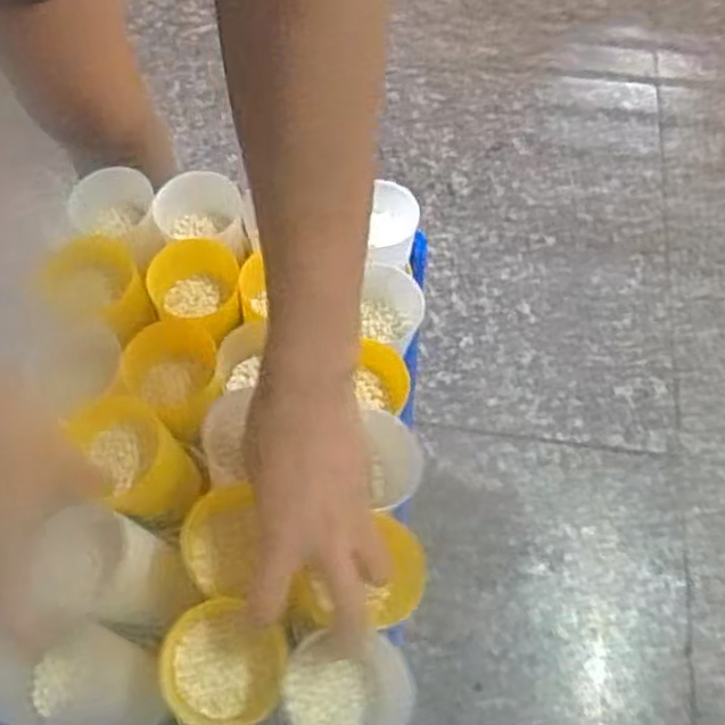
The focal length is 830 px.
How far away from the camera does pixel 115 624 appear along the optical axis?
0.482m

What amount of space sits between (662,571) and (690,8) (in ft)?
2.986

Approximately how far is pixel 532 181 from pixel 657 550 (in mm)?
510

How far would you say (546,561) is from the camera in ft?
3.138

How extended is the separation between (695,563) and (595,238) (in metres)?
0.431

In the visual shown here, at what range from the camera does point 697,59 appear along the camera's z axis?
1.311m

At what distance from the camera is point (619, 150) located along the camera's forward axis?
1.210 m

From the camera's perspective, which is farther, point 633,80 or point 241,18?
point 633,80

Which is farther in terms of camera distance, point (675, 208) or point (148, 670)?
point (675, 208)

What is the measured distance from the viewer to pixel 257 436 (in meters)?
0.409

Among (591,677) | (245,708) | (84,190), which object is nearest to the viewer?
(245,708)

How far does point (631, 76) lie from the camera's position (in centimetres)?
128.3

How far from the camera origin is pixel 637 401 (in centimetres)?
104.9

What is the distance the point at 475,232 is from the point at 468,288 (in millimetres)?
87

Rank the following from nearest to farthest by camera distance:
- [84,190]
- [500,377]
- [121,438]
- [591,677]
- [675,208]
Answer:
[121,438], [84,190], [591,677], [500,377], [675,208]

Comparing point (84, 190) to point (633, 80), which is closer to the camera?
point (84, 190)

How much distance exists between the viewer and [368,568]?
43.2cm

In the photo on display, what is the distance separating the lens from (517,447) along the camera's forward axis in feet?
3.328

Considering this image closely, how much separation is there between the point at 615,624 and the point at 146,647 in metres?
0.633

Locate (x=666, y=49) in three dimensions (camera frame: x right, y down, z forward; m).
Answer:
(0.473, -0.490, 1.317)

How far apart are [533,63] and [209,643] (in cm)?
108.9

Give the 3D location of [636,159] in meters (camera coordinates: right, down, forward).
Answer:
(0.389, -0.290, 1.203)

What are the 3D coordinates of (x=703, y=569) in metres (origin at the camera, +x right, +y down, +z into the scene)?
(0.385, 0.234, 0.980)
